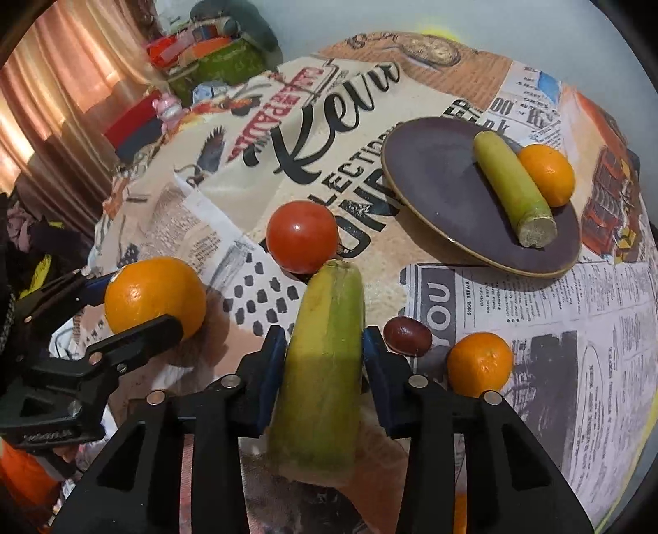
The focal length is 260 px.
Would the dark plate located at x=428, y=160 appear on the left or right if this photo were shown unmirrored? Right
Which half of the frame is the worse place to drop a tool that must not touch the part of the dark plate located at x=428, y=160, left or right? Right
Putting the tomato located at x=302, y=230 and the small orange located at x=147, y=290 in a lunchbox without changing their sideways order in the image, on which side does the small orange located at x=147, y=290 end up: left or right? Left
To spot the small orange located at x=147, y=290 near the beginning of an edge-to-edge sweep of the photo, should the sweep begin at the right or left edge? Left
